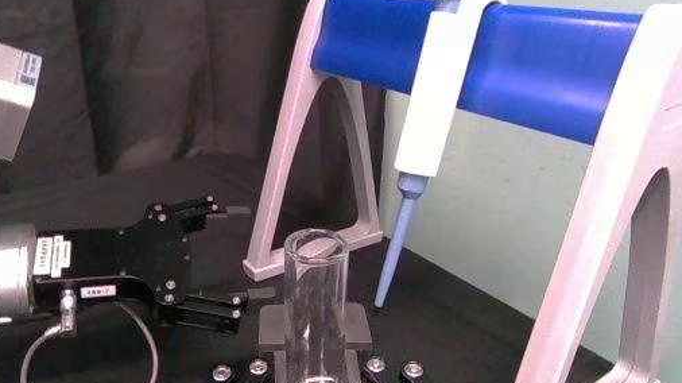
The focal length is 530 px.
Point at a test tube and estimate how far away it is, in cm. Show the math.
Pixel: (313, 363)
Opposite edges: (286, 329), (343, 329)
Size in pixels = 343 - 286 = 57 px
Real size ≈ 1.5 cm
Distance = focal length · real size / size in pixels = 530 · 1.5 / 57 = 13.9 cm
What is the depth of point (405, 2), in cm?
39.2
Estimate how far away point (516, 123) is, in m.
0.313
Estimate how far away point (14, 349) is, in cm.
42.6
